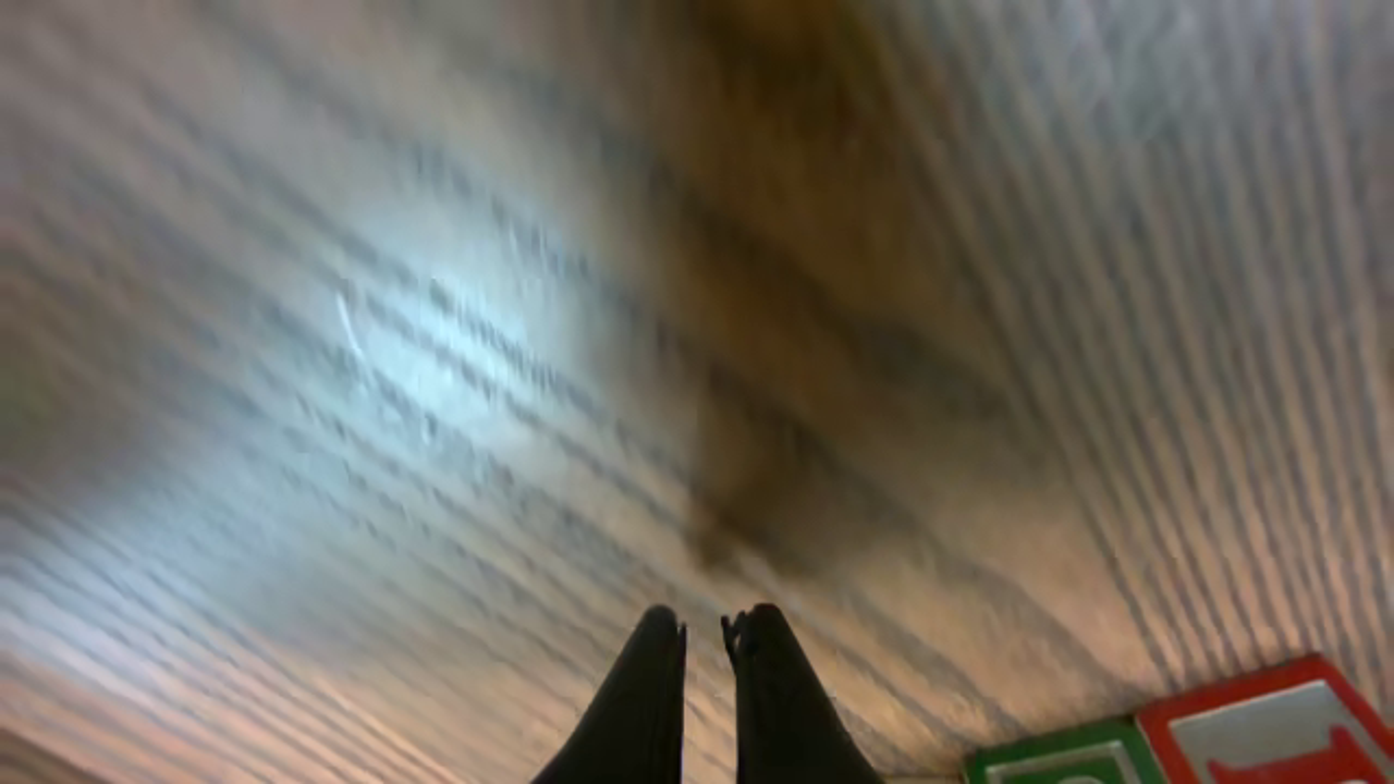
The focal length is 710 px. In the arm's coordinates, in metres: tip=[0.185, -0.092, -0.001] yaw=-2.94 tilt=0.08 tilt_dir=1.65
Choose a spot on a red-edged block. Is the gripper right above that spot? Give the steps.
Red-edged block: at (1277, 730)
Going straight down, the gripper lands at: (694, 579)
Offset right in the image: about 0.088 m
Offset up in the image: about -0.018 m
Image right, in the arm's axes = (cos(yaw), sin(yaw)) = (cos(-2.94), sin(-2.94)) = (-0.980, -0.200)
Image up, in the arm's axes = (-sin(yaw), cos(yaw)) = (0.200, -0.980)
Move = offset right * image right + offset up * image up = 0.088 * (-0.980, -0.200) + (-0.018) * (0.200, -0.980) = (-0.090, 0.000) m
Target = tip + move = (0.185, -0.092) + (-0.090, 0.000) = (0.095, -0.092) m
Length of the move = sqrt((-0.090)^2 + 0.000^2) = 0.090 m
Lined up (within 0.02 m)? 0.090 >= 0.02, so no
